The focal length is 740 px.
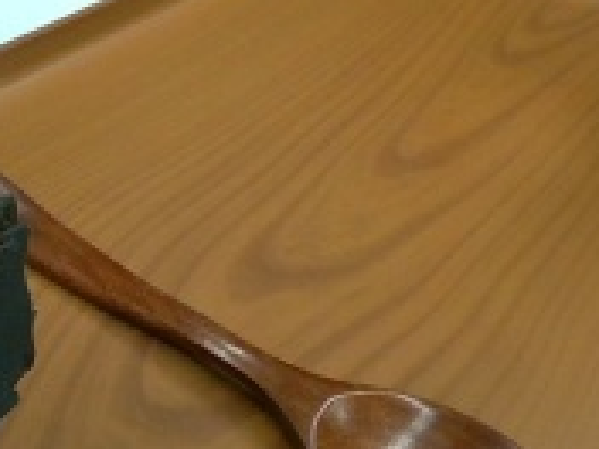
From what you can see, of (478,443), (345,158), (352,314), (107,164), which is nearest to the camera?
(478,443)

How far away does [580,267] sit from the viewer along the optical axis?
238 millimetres

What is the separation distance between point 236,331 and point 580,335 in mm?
102

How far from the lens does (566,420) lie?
196 mm

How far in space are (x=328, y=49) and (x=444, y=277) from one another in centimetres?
12.0

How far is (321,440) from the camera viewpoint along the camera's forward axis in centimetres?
17.2

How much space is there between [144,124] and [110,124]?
0.011 metres

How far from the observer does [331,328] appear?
20.4 cm

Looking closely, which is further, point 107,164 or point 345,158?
point 345,158

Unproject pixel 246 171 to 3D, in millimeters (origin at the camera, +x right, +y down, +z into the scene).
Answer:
(-17, -17, 241)

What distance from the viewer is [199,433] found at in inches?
6.92

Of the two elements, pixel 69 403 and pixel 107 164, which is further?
pixel 107 164

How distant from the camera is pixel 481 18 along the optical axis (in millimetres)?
342

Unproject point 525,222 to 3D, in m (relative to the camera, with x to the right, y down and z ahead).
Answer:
(0.077, -0.001, 0.248)

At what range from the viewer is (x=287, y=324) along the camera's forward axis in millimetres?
202

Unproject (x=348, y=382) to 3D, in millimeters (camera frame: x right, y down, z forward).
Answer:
(12, 39, 186)

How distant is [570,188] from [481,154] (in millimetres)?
34

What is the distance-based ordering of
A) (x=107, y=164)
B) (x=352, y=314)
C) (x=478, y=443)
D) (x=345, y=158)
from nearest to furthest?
(x=478, y=443) → (x=352, y=314) → (x=107, y=164) → (x=345, y=158)

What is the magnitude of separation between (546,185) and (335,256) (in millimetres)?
91

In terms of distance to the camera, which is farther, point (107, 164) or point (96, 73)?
point (96, 73)

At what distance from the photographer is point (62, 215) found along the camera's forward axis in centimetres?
21.4

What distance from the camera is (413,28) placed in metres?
0.324

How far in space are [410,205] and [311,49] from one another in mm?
91
